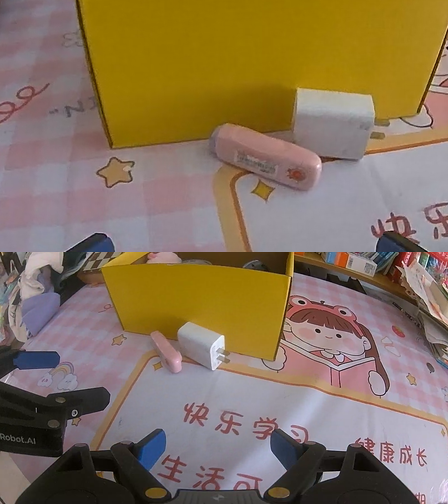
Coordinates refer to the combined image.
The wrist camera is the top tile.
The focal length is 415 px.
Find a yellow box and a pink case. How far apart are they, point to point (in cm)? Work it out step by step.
Yellow box: at (262, 50), depth ≈ 24.3 cm
Pink case: at (266, 157), depth ≈ 25.4 cm
Difference across the image ≈ 6.4 cm
Depth difference = 25.4 - 24.3 = 1.1 cm
Straight-line distance = √(difference across the image² + depth difference²) = √(6.4² + 1.1²) = 6.5 cm
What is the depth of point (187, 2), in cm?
21.3
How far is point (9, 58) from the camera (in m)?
0.358
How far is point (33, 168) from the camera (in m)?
0.264
